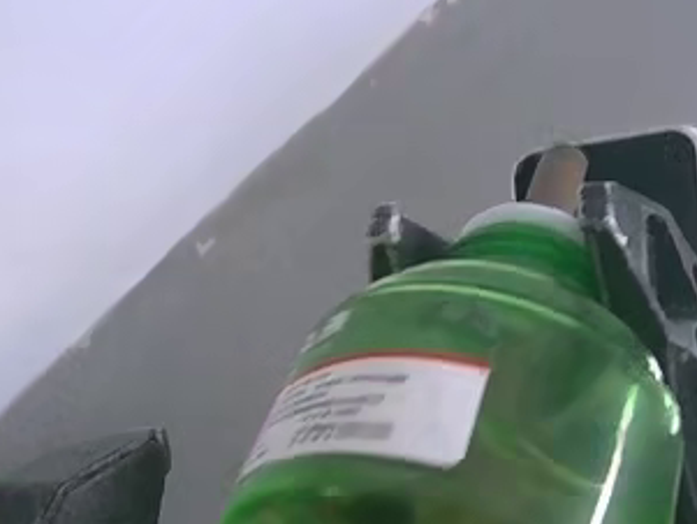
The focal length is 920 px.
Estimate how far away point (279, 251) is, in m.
0.731
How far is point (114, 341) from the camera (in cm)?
73.3
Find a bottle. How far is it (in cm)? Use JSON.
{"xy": [448, 513], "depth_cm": 9.7}
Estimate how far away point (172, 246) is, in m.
0.715
